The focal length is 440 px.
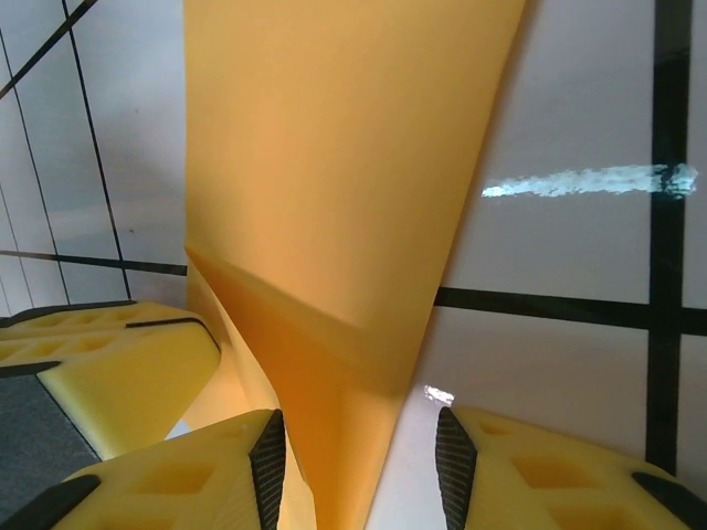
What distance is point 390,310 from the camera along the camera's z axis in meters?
0.097

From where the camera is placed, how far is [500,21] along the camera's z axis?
0.068 meters

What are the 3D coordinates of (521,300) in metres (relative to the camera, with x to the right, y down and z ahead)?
(0.030, 0.005, 0.077)

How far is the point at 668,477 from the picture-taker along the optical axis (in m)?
0.065

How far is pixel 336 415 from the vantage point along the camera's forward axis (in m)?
0.118

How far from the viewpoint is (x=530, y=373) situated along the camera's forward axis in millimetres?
79

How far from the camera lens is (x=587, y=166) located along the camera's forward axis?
6.5cm

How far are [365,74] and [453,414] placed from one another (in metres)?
0.070

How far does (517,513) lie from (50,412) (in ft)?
0.340

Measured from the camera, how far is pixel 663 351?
0.211 ft

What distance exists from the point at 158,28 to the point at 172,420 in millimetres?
116

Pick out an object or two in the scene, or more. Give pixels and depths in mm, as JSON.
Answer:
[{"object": "sheet", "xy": [331, 166], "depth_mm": 99}]

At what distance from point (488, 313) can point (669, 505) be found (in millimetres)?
37

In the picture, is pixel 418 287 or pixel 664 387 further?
pixel 418 287

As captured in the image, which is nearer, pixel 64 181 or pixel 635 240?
pixel 635 240

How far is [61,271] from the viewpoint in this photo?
0.262 m

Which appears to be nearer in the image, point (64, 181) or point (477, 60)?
point (477, 60)

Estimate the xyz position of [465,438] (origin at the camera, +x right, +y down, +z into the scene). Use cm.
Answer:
(1.9, 2.9, 7.5)
